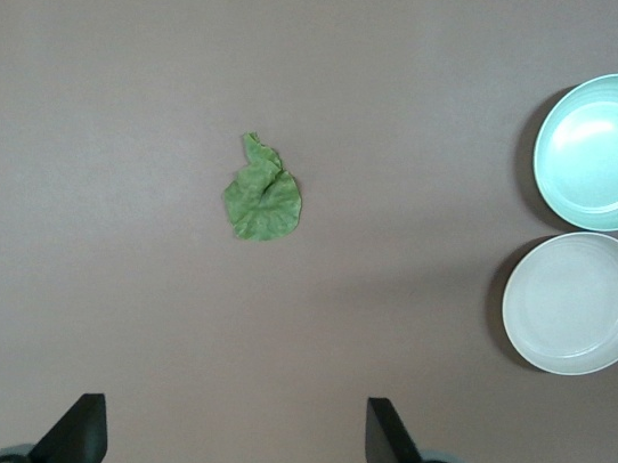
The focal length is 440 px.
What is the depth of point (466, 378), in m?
0.63
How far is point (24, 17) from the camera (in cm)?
57.9
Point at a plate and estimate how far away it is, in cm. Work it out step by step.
Location: (563, 305)
Edges: (564, 235), (564, 374)
Apparent span = 374 − 235 = 139 px
True span ≈ 19.6 cm
Distance from the camera = focal length × true span ÷ apparent span = 440 × 19.6 ÷ 139 = 62.0 cm
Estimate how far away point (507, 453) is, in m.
0.65
